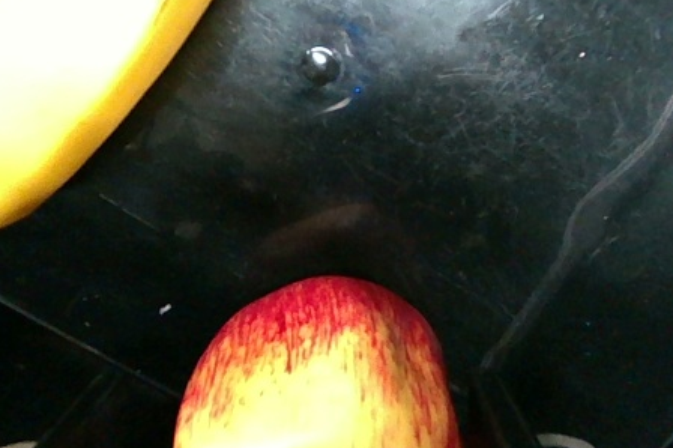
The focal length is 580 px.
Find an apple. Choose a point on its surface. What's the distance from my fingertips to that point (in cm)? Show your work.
Where the fingertips would meet: at (303, 384), depth ≈ 16.4 cm
Apple: at (319, 405), depth ≈ 11.4 cm
Ahead = object depth - fingertip depth = 11.4 - 16.4 = -5.0 cm
Right of the fingertips ≈ 0.6 cm
Down from the fingertips ≈ -1.5 cm
Distance = sqrt(ahead^2 + right^2 + down^2) = sqrt((-5.0)^2 + 0.6^2 + (-1.5)^2) = 5.3 cm
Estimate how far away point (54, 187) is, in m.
0.14
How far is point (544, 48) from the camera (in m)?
0.15
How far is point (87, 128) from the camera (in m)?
0.13
